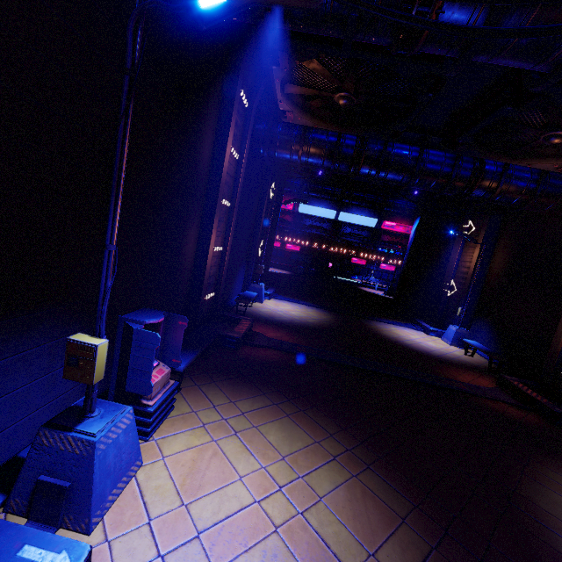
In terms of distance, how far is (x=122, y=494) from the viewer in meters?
3.70

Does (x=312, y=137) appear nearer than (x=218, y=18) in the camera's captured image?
No

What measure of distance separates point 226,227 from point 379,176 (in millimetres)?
7335

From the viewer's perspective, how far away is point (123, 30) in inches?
161

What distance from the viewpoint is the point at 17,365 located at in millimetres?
3562

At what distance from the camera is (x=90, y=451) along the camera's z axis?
321 cm

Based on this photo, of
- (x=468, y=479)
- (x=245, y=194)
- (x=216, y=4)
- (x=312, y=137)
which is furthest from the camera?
(x=245, y=194)

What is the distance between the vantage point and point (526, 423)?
8109 mm

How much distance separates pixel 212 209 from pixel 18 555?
24.7 feet

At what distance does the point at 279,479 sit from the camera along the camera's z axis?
445 centimetres

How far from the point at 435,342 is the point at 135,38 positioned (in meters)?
17.2

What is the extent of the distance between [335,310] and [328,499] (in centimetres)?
1422

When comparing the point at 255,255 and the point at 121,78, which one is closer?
the point at 121,78

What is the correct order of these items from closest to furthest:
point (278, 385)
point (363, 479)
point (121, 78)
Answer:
point (121, 78), point (363, 479), point (278, 385)

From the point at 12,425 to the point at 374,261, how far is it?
4952 cm

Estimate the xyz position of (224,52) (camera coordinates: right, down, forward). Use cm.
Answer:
(-153, -619, 761)

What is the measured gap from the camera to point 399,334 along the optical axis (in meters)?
15.7

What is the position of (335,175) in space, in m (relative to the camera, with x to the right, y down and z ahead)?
(9.04, -17.72, 47.06)

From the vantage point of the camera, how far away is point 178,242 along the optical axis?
7.36 m

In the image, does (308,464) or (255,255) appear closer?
(308,464)

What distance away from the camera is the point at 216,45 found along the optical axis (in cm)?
707

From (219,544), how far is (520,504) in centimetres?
529

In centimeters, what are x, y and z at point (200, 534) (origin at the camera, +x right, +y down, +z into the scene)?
(-98, 308, 342)
